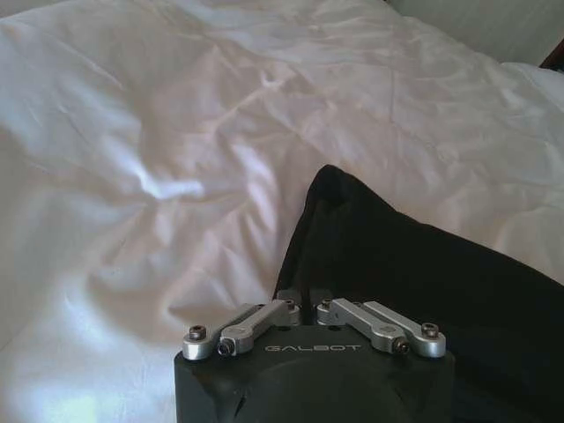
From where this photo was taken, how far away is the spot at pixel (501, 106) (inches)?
34.0 inches
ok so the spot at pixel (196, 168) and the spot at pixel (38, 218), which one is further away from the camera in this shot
The spot at pixel (196, 168)
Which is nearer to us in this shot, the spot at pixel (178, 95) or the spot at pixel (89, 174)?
The spot at pixel (89, 174)
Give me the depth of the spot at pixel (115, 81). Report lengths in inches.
13.0 inches
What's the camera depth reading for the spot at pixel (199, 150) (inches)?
13.1 inches
